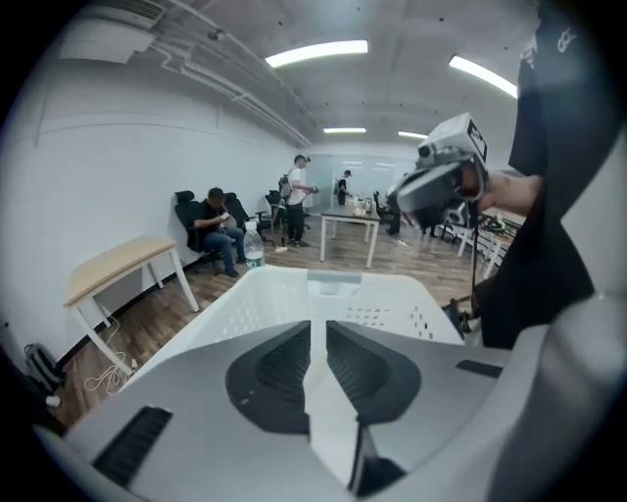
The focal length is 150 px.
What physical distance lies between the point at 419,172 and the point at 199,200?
2.781m

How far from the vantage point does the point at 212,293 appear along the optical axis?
59.55 inches

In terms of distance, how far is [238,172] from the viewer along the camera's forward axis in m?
2.613

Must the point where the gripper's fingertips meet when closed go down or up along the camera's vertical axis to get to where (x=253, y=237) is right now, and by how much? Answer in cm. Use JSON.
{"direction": "up", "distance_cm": 9.5}

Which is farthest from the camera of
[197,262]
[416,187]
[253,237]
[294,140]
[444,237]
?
[294,140]

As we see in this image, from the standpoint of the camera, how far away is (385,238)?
10.862 feet

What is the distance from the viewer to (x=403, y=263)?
7.498ft

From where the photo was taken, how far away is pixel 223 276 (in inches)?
72.68

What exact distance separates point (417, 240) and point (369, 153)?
127.80 inches

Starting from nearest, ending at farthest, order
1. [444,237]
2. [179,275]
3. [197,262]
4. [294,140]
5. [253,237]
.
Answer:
1. [253,237]
2. [179,275]
3. [197,262]
4. [444,237]
5. [294,140]

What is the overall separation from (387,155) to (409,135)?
3.411ft

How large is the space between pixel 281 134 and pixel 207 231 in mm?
3844

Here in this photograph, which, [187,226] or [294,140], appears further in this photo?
[294,140]

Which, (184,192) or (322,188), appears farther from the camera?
(322,188)

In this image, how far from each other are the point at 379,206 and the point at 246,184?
401.3 centimetres

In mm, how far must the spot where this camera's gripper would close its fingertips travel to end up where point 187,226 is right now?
2332

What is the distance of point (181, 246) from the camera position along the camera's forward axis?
1764 mm

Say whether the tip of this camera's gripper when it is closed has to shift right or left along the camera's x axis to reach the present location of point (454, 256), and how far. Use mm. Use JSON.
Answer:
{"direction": "right", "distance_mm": 2980}

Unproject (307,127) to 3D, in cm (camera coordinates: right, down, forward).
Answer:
(-36.0, -435.1, 435.8)

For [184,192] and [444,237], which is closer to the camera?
[184,192]

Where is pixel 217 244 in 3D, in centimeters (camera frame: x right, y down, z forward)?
(-127.8, -7.7, 169.8)

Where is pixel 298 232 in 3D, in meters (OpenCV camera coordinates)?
(-0.370, -0.347, 2.856)

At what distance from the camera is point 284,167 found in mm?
4295

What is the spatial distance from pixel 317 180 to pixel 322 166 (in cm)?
56.8

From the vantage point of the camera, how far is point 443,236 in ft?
11.851

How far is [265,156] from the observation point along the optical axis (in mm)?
3314

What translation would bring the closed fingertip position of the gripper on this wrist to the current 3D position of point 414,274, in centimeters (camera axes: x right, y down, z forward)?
(146.6, 30.2, 188.1)
